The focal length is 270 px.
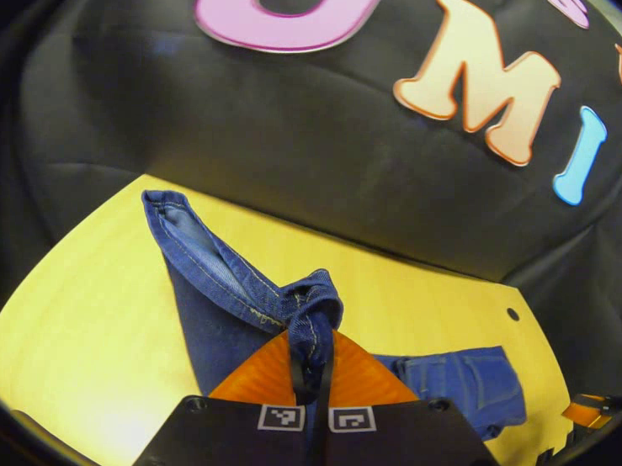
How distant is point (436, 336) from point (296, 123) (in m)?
0.49

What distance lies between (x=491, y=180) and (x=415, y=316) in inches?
13.09

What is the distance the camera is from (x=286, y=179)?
47.2 centimetres

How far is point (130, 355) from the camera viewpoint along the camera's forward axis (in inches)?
8.84

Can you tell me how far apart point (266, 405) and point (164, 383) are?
0.24m

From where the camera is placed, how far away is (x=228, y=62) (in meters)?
0.33

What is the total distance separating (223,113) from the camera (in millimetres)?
390

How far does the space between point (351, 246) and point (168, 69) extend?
53.3 cm

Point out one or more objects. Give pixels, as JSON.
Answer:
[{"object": "bunched cuffs", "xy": [310, 311]}]

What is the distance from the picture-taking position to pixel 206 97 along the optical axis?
0.37 meters

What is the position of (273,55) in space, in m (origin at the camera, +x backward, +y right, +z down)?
(-0.319, -0.060, -0.303)

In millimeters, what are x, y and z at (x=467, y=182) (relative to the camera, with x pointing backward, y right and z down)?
(-439, 296, -105)

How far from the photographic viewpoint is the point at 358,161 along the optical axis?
0.43 meters

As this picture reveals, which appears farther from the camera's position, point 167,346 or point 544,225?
point 544,225

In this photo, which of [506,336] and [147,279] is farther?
[506,336]

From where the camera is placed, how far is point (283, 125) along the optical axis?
402 millimetres

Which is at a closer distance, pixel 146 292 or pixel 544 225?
pixel 146 292

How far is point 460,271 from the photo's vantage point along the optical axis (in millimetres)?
604
